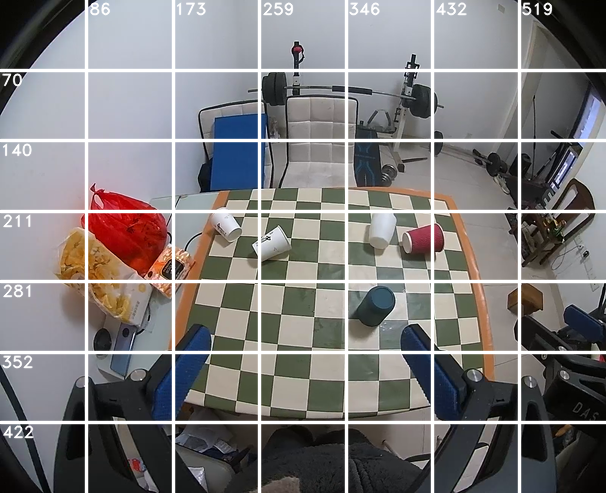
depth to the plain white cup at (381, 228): 60 centimeters.
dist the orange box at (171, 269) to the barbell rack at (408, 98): 213 centimeters.
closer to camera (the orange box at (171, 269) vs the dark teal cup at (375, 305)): The dark teal cup.
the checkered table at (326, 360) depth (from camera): 49 centimeters.
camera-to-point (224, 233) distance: 63 centimeters.
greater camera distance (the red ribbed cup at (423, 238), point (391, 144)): Point (391, 144).
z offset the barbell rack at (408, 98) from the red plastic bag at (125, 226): 101 centimeters.
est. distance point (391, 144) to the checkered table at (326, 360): 234 centimeters.
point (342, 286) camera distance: 58 centimeters.
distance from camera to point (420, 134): 217 centimeters.
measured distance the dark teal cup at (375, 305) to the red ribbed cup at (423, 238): 27 centimeters.
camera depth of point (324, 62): 157 centimeters.
